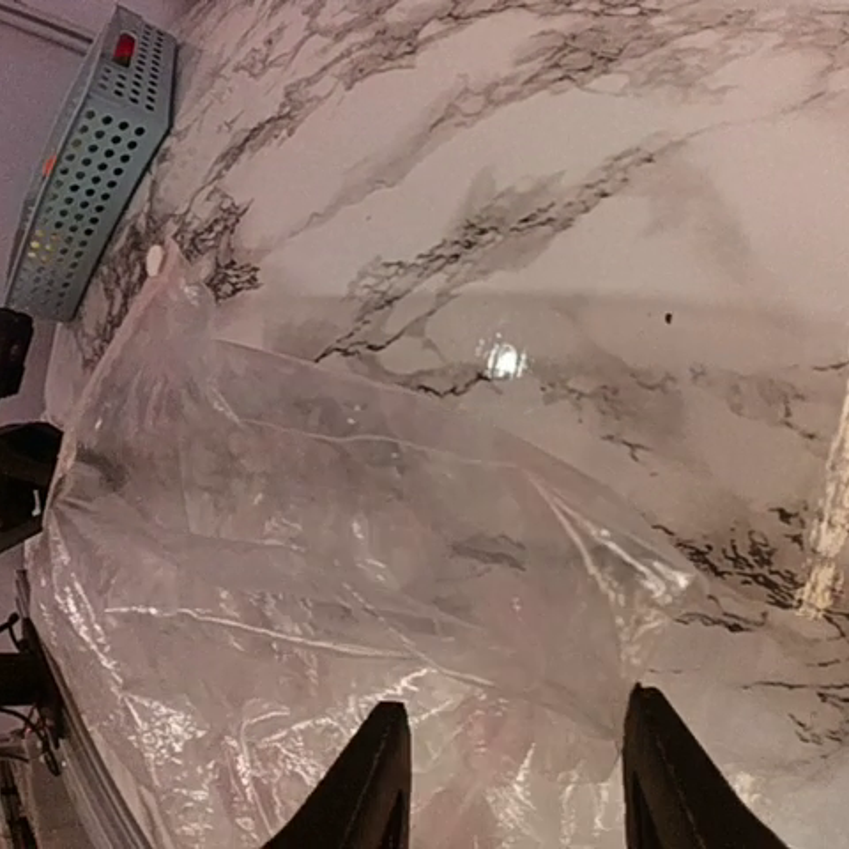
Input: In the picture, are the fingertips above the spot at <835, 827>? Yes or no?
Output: Yes.
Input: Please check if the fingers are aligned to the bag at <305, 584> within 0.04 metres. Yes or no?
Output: no
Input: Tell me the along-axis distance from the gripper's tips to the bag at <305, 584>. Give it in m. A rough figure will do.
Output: That'd be 0.10 metres.
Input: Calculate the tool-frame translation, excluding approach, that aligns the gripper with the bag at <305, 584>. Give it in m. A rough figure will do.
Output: Shift 0.07 metres left and 0.06 metres down.
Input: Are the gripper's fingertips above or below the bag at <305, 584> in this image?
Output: The gripper's fingertips appear below the bag at <305, 584> in the image.
